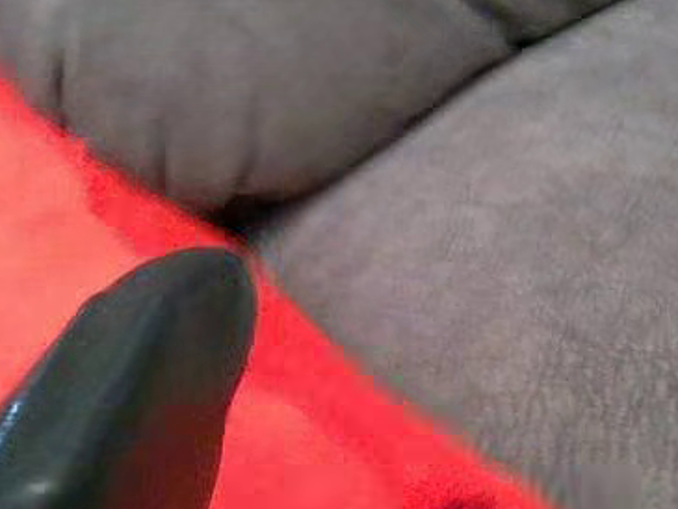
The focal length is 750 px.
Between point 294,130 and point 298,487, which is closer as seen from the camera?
point 298,487

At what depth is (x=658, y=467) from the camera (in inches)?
6.43

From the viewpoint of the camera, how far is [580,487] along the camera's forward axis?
17.1cm

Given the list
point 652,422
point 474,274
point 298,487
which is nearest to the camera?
point 298,487

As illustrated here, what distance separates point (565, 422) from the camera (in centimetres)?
18.0

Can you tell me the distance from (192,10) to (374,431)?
5.98 inches

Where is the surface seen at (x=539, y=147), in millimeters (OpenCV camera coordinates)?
(64, -34, 239)

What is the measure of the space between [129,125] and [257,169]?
0.138 ft

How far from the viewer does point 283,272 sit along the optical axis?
0.262 m

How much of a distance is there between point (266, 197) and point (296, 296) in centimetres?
3.9

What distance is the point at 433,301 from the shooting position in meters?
0.220

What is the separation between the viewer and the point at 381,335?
226 millimetres

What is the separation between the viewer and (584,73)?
0.843 ft

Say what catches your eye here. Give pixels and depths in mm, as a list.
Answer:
- seat (645, 225): 203 mm

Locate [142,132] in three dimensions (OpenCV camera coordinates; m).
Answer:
(-0.061, -0.038, 0.245)

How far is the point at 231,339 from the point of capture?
0.099m

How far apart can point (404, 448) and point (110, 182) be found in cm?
14.4

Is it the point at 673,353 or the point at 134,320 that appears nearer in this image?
the point at 134,320
